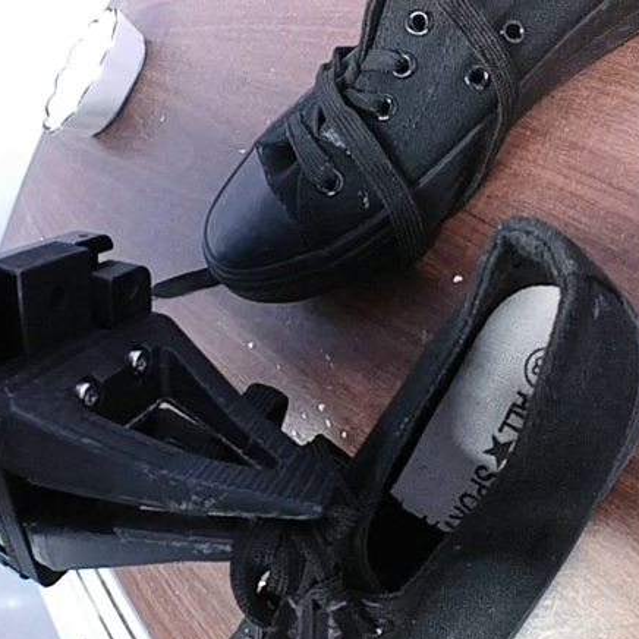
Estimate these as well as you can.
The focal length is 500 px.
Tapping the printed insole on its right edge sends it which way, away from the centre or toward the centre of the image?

toward the centre

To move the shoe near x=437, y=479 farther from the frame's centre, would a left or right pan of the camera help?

left

